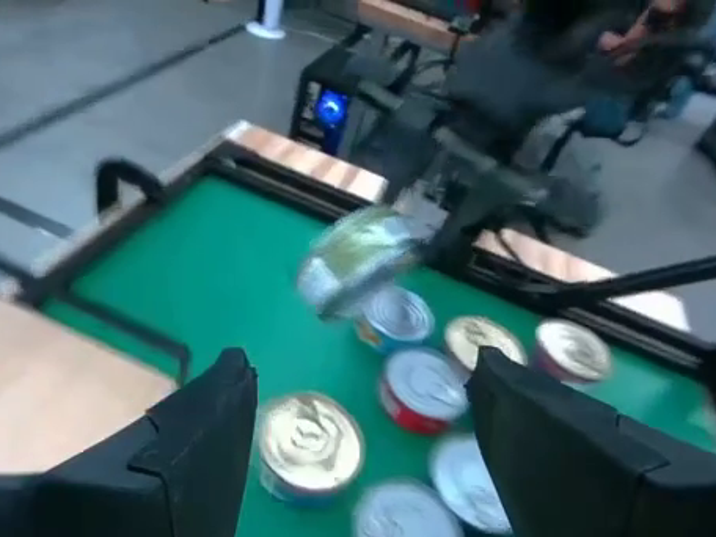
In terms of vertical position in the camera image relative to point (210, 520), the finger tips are further up.
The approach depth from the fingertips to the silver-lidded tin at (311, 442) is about 25 cm.
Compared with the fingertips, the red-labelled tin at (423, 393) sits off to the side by 9 cm to the right.
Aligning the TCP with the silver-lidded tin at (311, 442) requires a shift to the left.
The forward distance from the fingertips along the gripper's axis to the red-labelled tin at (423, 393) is 33 cm.
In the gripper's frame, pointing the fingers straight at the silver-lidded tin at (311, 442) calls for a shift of 1 cm to the left and 21 cm down.
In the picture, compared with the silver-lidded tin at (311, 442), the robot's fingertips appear higher.
